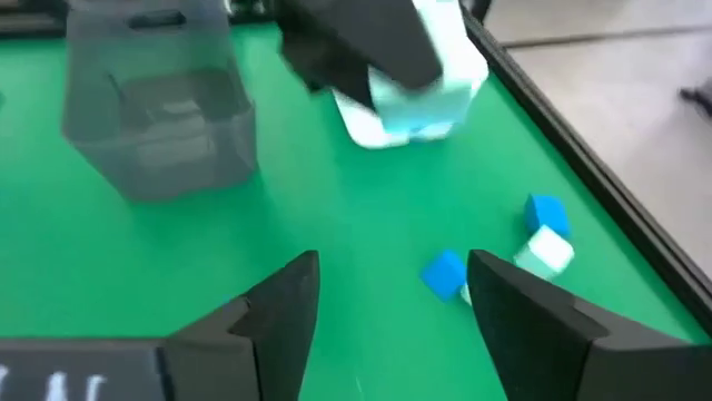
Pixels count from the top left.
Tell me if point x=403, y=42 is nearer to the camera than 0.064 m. No
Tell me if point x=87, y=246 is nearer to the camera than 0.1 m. No
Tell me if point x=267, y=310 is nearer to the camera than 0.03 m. No
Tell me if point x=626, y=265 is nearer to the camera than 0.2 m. No
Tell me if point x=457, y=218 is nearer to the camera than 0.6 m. Yes
